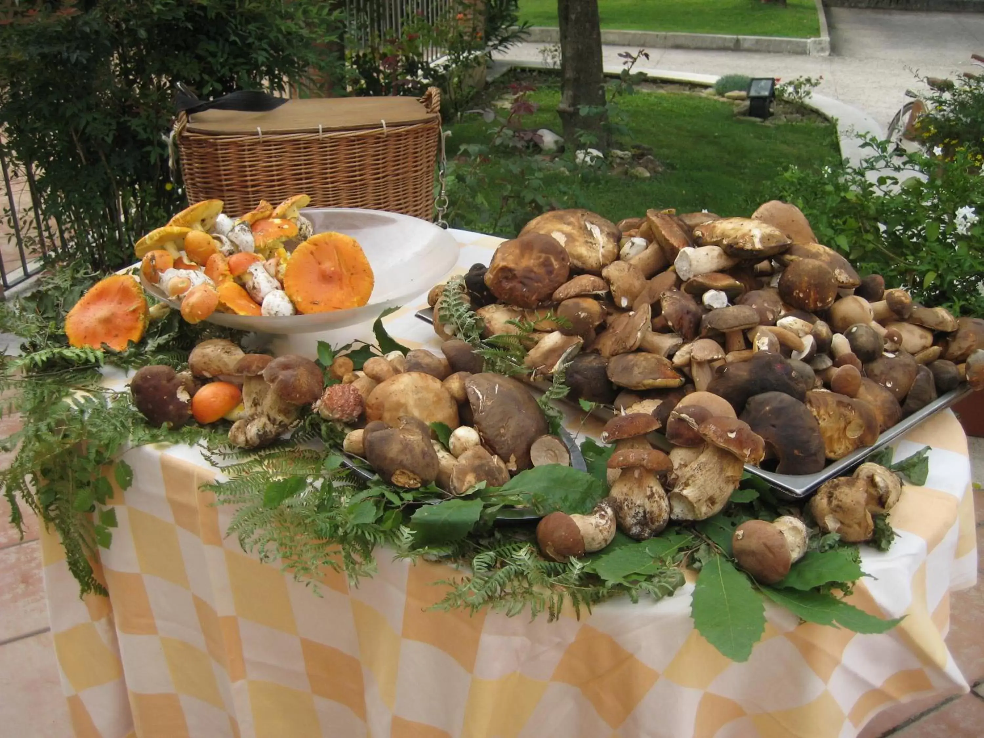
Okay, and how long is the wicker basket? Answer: 0.42 metres
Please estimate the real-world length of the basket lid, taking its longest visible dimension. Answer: 0.42 metres
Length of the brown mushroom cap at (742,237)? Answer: 0.11 metres
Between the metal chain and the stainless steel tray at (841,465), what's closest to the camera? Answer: The stainless steel tray
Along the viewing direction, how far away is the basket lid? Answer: 2.15 metres
